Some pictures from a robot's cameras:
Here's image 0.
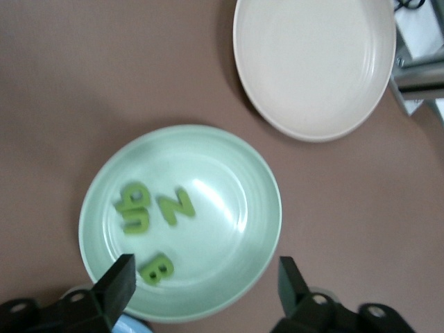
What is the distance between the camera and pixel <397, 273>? About 41.0 centimeters.
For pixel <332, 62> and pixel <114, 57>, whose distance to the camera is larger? Pixel <332, 62>, it's more distant.
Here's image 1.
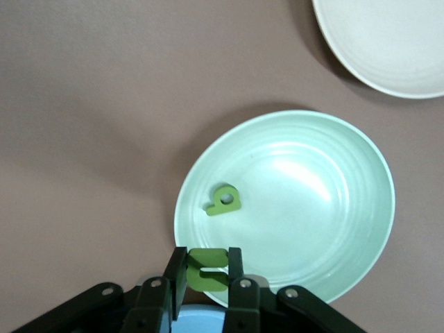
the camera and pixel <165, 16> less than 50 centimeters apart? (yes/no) Yes.
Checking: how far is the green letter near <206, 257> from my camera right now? Maybe 14.8 centimeters.
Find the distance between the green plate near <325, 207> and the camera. About 25.8 centimeters from the camera.
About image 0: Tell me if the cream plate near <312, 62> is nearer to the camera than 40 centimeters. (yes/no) Yes.
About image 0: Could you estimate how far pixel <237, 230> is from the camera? Looks like 30.0 centimeters.
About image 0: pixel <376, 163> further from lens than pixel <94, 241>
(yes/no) Yes.
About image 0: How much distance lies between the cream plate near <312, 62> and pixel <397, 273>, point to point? 34.5 centimeters or so.
